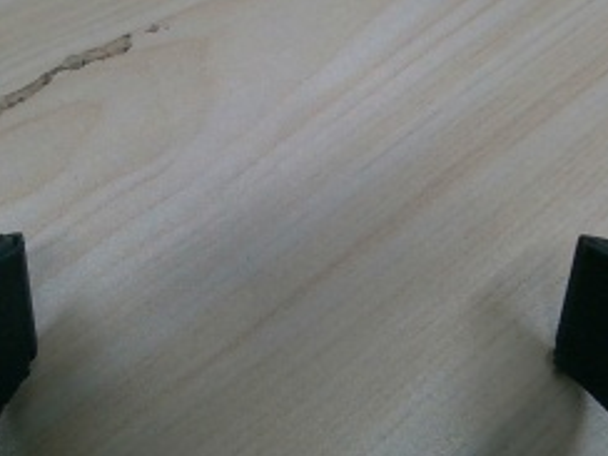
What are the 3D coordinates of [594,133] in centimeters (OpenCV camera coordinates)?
(6.6, -2.2, 13.2)

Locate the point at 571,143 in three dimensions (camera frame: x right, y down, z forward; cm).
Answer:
(6.1, -1.9, 13.0)

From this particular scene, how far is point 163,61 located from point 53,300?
0.062m

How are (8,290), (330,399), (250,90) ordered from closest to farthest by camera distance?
(8,290)
(330,399)
(250,90)

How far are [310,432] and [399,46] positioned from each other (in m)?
0.093

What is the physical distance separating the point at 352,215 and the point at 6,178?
0.074m

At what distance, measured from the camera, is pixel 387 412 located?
0.329ft

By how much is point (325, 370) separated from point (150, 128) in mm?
64

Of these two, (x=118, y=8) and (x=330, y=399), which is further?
(x=118, y=8)

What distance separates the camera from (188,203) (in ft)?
0.369

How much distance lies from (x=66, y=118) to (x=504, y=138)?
100mm

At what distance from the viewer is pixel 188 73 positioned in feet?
0.413

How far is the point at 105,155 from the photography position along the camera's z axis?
0.376 ft

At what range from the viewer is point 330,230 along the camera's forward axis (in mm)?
114

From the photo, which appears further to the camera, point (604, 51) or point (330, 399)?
point (604, 51)

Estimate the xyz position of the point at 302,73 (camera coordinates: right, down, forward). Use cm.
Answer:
(-0.1, -3.7, 12.9)

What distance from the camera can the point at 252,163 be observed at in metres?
0.118

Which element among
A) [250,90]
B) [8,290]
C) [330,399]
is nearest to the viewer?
[8,290]

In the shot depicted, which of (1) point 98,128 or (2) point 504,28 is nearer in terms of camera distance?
(1) point 98,128

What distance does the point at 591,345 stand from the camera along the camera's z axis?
85mm

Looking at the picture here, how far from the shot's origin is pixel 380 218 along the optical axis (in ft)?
0.380

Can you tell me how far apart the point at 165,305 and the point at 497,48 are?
10.2 cm

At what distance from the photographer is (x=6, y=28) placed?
0.415 feet
